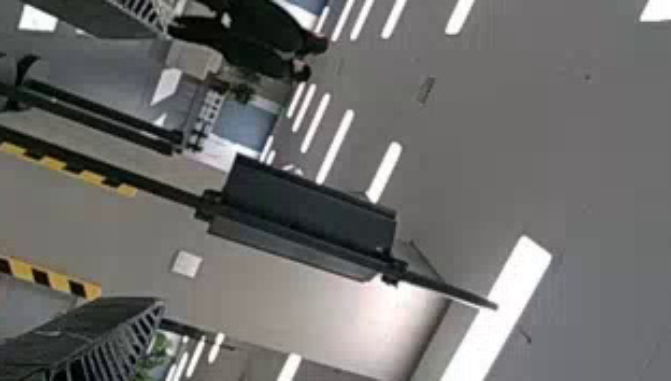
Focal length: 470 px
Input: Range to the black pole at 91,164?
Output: around 1580 mm
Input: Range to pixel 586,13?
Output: around 2579 mm
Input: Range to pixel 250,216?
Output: around 1692 mm
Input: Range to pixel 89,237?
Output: around 2328 mm
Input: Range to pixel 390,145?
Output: around 4673 mm
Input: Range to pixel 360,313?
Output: around 2711 mm
